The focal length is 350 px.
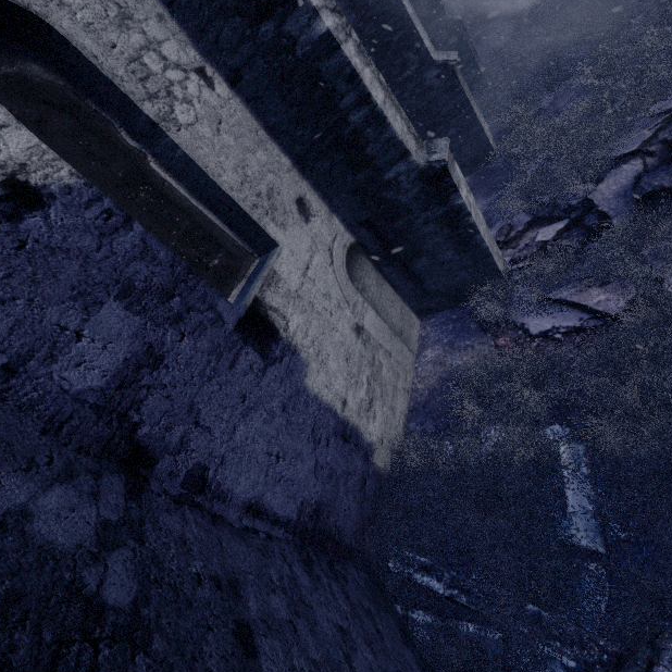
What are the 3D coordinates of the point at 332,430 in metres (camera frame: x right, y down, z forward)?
(-0.04, 1.00, 3.69)

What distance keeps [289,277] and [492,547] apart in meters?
3.20

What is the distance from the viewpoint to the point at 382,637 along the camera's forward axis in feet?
8.88

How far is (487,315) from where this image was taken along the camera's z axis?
5.04m

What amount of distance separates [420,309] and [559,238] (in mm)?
2178

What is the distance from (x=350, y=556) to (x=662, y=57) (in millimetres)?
9078

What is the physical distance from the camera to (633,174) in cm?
435

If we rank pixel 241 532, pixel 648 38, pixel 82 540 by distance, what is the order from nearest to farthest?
pixel 82 540 → pixel 241 532 → pixel 648 38

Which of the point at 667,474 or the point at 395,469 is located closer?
the point at 667,474

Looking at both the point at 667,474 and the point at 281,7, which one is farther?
the point at 281,7

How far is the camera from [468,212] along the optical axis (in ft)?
14.3

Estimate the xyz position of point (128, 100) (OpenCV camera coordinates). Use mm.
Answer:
(-1729, -1967, 2912)

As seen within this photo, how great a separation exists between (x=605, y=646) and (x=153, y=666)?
2852 mm

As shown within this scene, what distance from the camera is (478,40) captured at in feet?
48.5

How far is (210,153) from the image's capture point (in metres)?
3.39

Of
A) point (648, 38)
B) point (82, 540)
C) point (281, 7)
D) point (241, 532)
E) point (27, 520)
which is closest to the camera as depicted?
point (27, 520)

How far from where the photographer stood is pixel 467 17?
1441 centimetres

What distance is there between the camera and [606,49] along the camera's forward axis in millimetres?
6848

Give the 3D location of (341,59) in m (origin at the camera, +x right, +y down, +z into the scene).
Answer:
(0.06, -2.76, 3.46)

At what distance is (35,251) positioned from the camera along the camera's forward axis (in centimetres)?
214

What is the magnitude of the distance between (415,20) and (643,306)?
658cm

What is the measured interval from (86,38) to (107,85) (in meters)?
0.32

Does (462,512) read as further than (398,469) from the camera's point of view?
No
